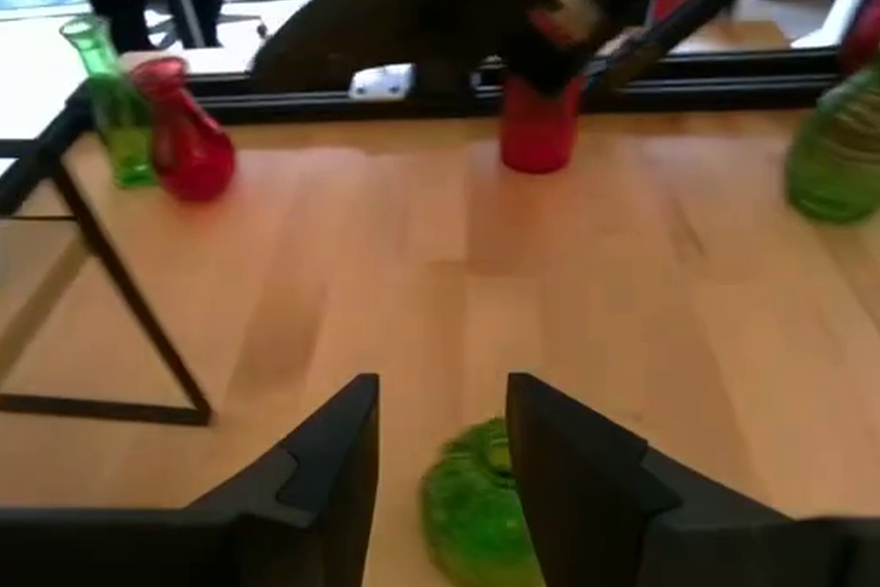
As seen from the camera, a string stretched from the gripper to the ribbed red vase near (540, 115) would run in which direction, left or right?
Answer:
right
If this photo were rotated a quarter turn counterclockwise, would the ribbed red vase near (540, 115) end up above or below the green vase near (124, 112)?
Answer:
above
